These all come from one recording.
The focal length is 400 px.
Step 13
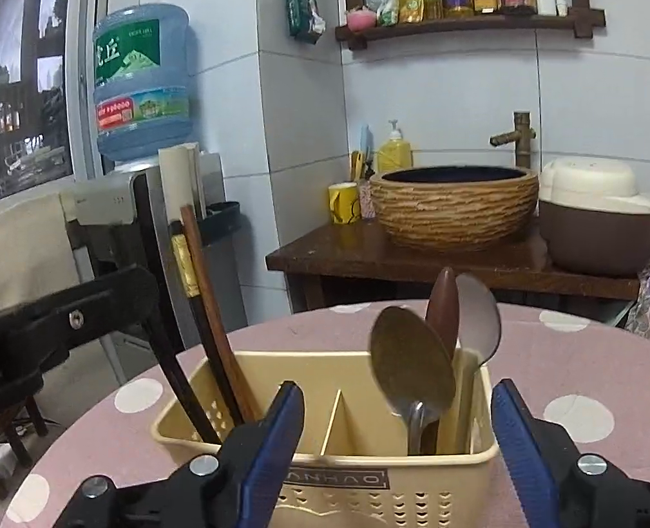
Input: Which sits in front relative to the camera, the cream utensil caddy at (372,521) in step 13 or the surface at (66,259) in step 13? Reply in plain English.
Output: The cream utensil caddy at (372,521) in step 13 is the nearer one.
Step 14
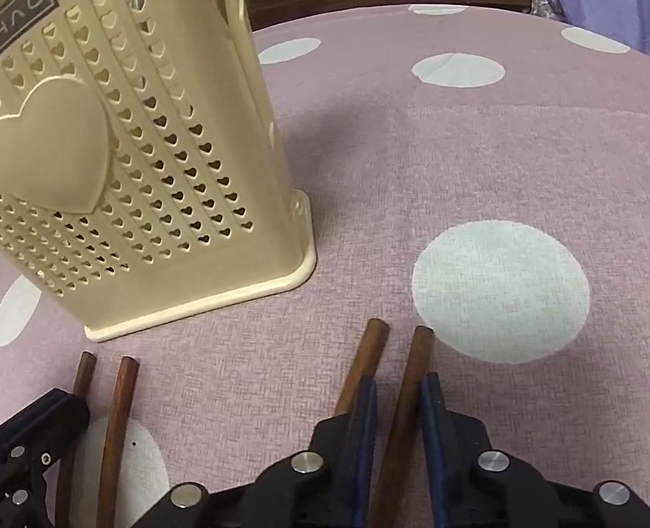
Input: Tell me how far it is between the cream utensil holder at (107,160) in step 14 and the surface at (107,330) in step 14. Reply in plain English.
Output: That's roughly 102 mm.
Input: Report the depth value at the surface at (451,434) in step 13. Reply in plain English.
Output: I'd say 175 mm.
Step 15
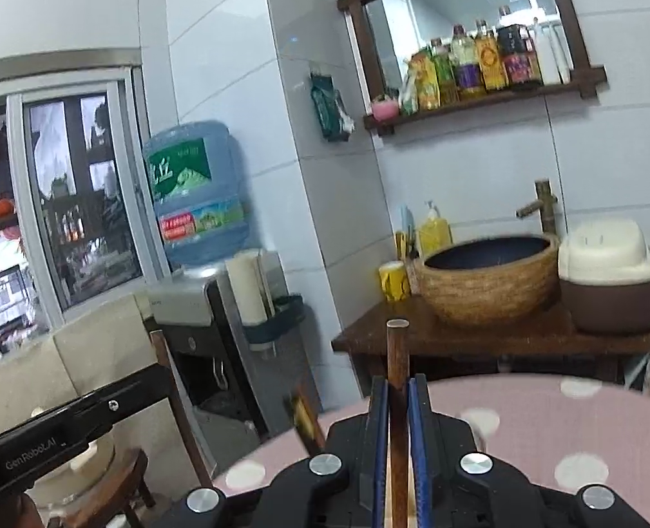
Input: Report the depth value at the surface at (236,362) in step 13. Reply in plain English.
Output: 202 mm, roughly.
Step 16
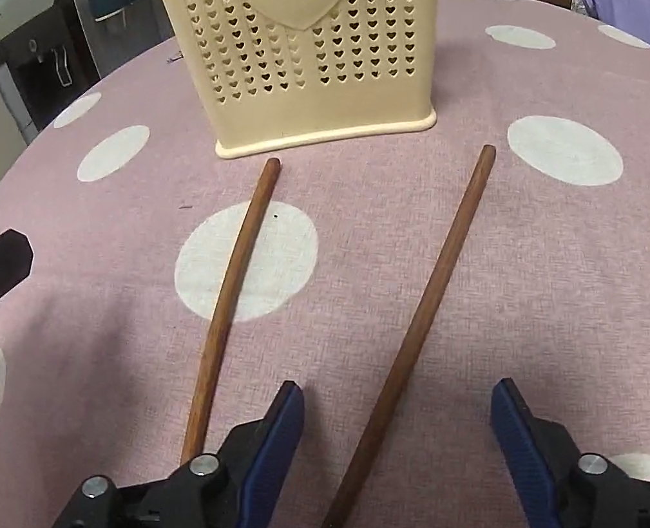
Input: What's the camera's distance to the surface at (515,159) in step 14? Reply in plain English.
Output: About 184 mm from the camera.
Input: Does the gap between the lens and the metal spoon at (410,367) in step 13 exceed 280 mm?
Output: Nope.
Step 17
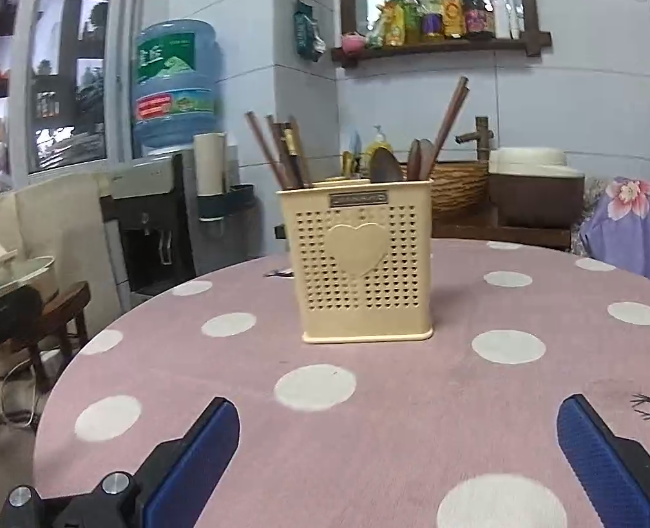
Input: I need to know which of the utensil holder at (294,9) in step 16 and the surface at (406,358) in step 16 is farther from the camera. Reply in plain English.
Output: The utensil holder at (294,9) in step 16 is deeper.
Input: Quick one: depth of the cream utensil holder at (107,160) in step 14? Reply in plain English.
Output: The depth is 109 mm.
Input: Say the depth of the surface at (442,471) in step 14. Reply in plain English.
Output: I'd say 69 mm.
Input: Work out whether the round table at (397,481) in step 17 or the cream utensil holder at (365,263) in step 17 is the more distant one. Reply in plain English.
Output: The cream utensil holder sits farther back.
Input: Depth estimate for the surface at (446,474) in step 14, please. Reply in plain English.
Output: The surface at (446,474) in step 14 sits about 68 mm away.
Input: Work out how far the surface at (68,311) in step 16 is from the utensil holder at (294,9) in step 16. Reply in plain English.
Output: It comes to 185 mm.
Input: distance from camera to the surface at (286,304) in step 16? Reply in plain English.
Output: About 154 mm.
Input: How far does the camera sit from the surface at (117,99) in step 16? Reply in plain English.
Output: I'd say 357 mm.
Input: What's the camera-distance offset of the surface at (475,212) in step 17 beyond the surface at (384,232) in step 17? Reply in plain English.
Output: Roughly 652 mm.
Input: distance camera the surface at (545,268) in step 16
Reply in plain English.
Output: The depth is 142 mm.
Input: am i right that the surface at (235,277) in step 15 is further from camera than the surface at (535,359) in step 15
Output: Yep.
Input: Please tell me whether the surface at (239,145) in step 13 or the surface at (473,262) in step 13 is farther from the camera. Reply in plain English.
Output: The surface at (239,145) in step 13 lies farther out.
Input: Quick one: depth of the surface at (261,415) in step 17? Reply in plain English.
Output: Around 288 mm.
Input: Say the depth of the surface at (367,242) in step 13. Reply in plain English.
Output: 910 mm.
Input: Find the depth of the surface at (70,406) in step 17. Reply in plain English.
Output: About 314 mm from the camera.
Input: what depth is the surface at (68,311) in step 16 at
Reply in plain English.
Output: It's 178 mm away.
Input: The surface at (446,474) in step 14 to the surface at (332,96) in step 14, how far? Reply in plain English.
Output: 262 mm
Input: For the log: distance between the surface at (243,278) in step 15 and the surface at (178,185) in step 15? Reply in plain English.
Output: roughly 308 mm
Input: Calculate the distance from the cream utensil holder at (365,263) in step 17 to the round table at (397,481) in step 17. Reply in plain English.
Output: Around 204 mm, point to point.
